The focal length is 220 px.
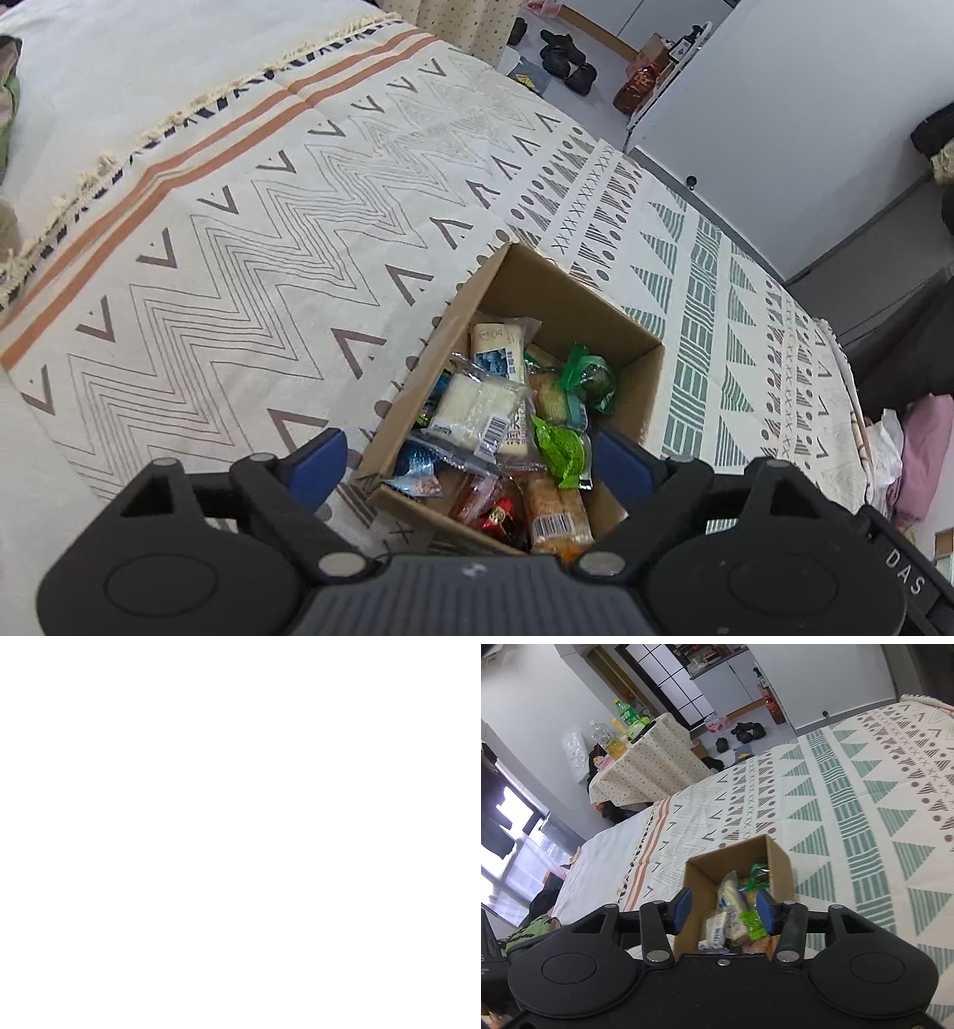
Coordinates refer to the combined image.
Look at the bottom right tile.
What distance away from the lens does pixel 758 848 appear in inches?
12.77

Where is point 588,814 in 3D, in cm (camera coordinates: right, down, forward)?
(-109.8, -19.9, 154.8)

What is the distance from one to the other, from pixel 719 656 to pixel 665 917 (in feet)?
9.68

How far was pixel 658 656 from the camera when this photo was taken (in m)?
2.20

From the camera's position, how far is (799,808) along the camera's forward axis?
1.448 ft

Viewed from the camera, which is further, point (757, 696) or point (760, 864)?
point (757, 696)

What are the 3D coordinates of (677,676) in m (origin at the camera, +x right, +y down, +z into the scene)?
(-0.651, -2.294, 2.460)

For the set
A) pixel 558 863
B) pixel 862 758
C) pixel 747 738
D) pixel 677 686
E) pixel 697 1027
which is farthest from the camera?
pixel 677 686

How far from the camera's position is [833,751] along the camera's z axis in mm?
483

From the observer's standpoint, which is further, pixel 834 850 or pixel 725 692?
pixel 725 692

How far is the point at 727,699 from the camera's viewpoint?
7.555 ft

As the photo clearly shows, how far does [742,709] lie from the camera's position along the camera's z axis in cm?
236.9

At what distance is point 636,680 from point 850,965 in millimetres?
3639

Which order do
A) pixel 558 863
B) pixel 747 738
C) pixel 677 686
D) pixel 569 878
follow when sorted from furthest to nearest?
pixel 677 686
pixel 558 863
pixel 747 738
pixel 569 878

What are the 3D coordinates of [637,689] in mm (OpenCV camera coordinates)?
(-1284, -2220, 2554)

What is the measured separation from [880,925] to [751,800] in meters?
0.42

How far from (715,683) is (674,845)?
2.40 meters

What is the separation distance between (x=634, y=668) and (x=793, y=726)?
2.60 m

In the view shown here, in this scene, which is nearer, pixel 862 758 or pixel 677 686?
pixel 862 758

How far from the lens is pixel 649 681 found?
2.50 m

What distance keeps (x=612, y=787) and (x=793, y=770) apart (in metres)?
0.78

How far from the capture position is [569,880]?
3.443 ft

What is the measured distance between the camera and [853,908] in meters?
0.26
